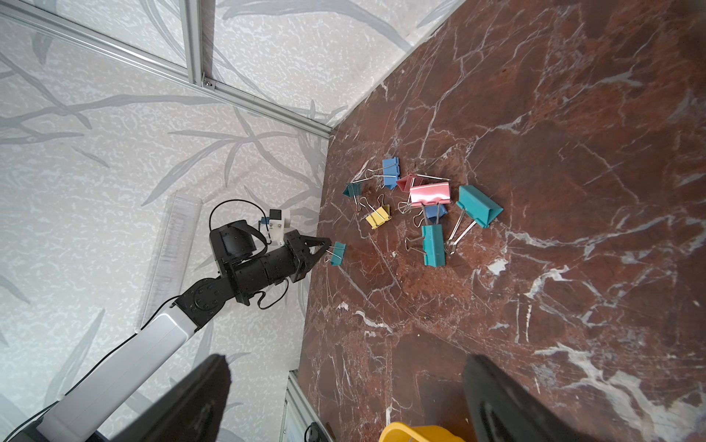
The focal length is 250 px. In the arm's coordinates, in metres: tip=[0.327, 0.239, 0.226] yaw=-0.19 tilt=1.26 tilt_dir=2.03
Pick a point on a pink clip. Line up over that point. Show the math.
Pink clip: pixel (432, 194)
Where the gripper would land: (599, 351)
Error right in the picture ≈ -0.110 m
Error up in the picture ≈ 0.172 m
Picture right, in the arm's axes = (cos(yaw), sin(yaw)) = (cos(-0.19), sin(-0.19)) = (0.982, -0.189)
Picture up, in the arm's axes = (-sin(yaw), cos(yaw)) = (0.189, 0.982)
Move = error right × picture right + error up × picture up = -0.110 × (0.982, -0.189) + 0.172 × (0.189, 0.982) = (-0.076, 0.190) m
Goal = tip + move = (0.327, 0.239) + (-0.076, 0.190) = (0.251, 0.429) m
Length of the move = √((-0.076)² + 0.190²) = 0.205 m
Lined up already (within 0.02 m)? 0.205 ≥ 0.02, so no
